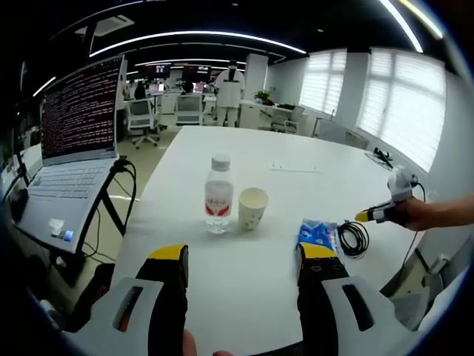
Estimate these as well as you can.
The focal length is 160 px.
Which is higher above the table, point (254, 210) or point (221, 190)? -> point (221, 190)
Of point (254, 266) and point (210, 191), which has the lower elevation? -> point (254, 266)
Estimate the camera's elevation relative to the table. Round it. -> around 0.29 m
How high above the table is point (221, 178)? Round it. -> around 0.14 m
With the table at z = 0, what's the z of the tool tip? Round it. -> around 0.19 m
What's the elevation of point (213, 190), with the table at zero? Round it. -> around 0.12 m
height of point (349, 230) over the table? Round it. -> around 0.00 m
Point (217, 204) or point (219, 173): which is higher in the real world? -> point (219, 173)
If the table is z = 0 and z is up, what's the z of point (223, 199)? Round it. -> around 0.11 m
